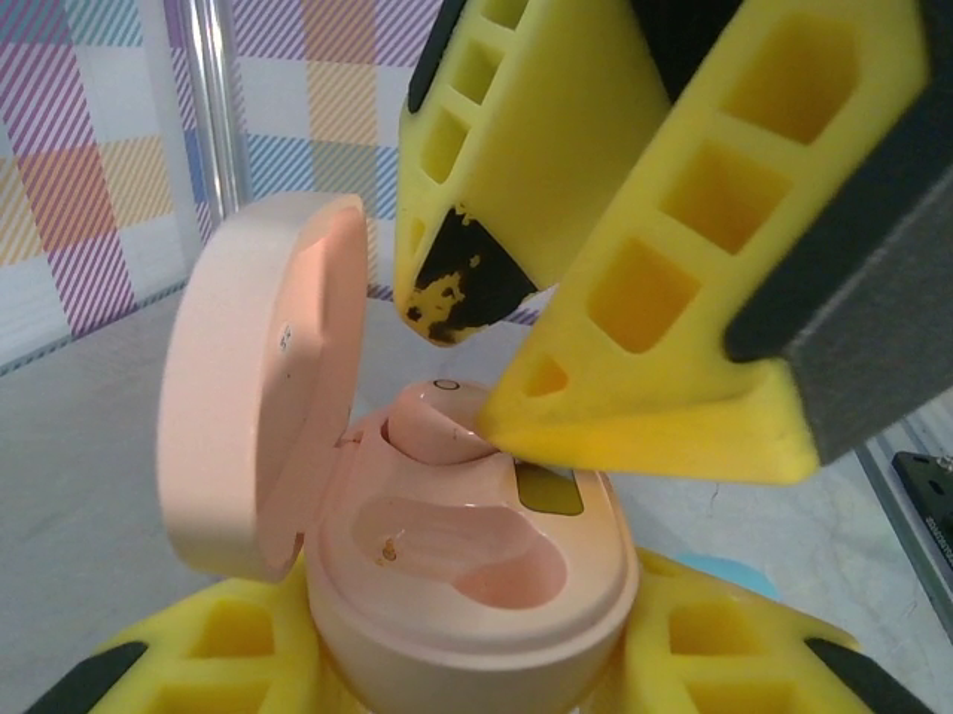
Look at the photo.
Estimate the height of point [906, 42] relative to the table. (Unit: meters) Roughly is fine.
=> 0.27 m.
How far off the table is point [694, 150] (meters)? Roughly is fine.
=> 0.26 m.
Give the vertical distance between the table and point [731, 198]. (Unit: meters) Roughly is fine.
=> 0.26 m.
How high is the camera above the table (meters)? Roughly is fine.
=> 0.27 m.
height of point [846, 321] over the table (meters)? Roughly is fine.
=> 0.25 m.
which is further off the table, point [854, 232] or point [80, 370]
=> Point [854, 232].
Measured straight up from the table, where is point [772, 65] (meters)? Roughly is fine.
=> 0.27 m.
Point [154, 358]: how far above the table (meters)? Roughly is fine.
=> 0.00 m.
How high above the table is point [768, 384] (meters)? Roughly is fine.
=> 0.25 m.
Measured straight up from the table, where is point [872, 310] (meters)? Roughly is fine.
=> 0.25 m.
